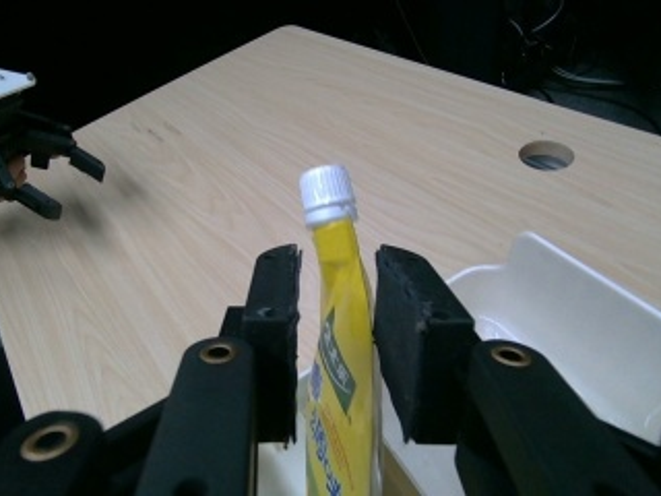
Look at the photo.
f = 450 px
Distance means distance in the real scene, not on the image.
[request] Point (581, 98) to point (77, 350), how far?
[reply] Roughly 70.6 inches in a straight line.
[request] What distance separates point (211, 164) from point (469, 335)?
[reply] Roughly 20.1 inches in a straight line.
[request] Depth estimate for point (236, 56), please.
[reply] Somewhere near 29.3 inches.
[request] I want the depth gap: how far behind point (71, 259) is point (581, 98)?
[reply] Close to 46.8 inches.
[request] Need depth of point (77, 350) from the camera.
[reply] Depth: 15.0 inches.
[request] How far is point (127, 319) from me, looking through this camera?
[reply] Roughly 15.6 inches.
[request] How much farther off is point (211, 164) than point (469, 335)?
[reply] Estimated 18.4 inches.
